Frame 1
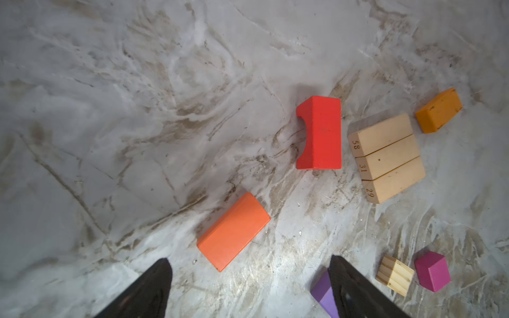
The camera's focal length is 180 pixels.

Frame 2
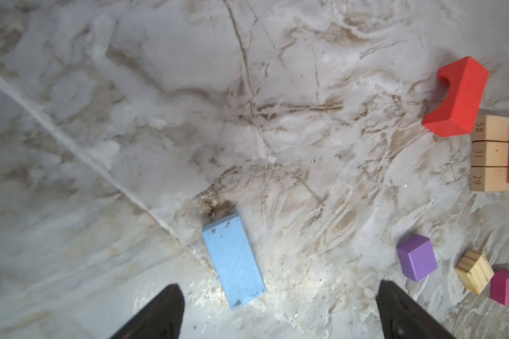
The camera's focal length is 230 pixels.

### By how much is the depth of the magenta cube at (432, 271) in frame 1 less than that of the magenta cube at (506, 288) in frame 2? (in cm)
4.4 centimeters

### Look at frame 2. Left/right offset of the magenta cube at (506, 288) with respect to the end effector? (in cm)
25.4 centimeters to the right

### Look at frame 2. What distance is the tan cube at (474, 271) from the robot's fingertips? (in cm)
25.3 centimeters

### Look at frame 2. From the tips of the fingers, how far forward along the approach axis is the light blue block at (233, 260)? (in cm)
5.9 centimeters

